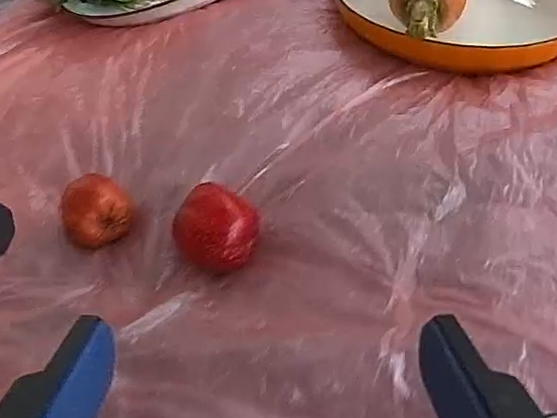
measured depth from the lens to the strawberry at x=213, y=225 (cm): 20.5
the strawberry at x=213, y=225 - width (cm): 3.4
